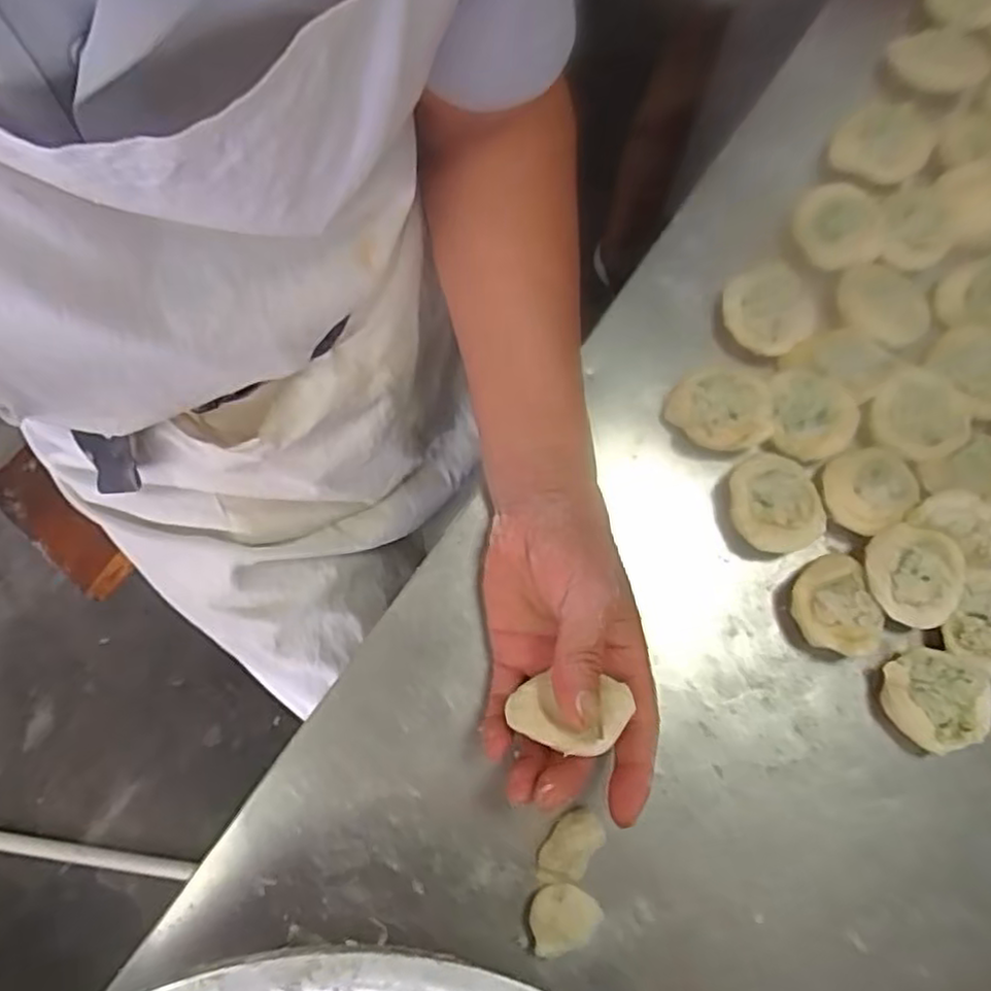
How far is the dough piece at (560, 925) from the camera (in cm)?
37.2
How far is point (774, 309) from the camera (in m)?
0.43
